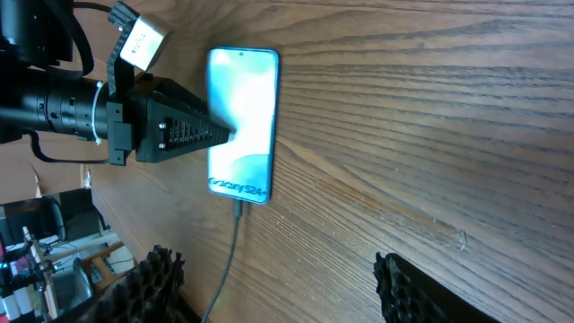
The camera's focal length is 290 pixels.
Of the point at 327,115 and the point at 545,119, which has the smaller depth?
A) the point at 545,119
B) the point at 327,115
=> A) the point at 545,119
the point at 423,164 further than 400mm from cam
A) Yes
B) No
=> B) No
Depth to the point at 254,28, please.
A) 290mm
B) 71mm
C) 144mm
D) 587mm
=> A) 290mm
how far is the point at 239,178 from the point at 253,200 in real life
A) 55mm
B) 28mm
C) 14mm
D) 7mm
=> B) 28mm
What depth would a depth sensor at the camera report for the point at 253,200?
A) 167mm
B) 316mm
=> B) 316mm
